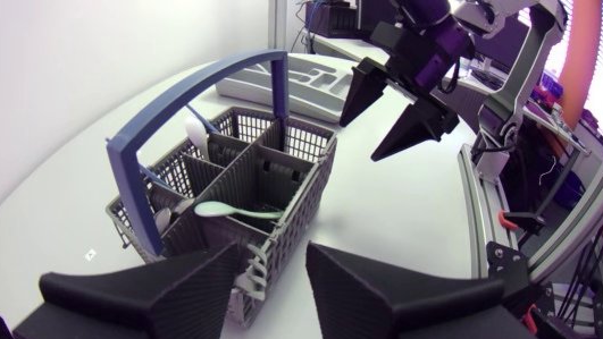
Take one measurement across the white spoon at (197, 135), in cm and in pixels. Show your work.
Physical size ≈ 5.5 cm
Edge pixels: (188, 116), (208, 156)
Size in the image = sqrt((208 - 188)^2 + (156 - 116)^2) = 45 px
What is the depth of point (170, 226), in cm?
19.9
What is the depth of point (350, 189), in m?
0.390
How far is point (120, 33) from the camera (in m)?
0.547
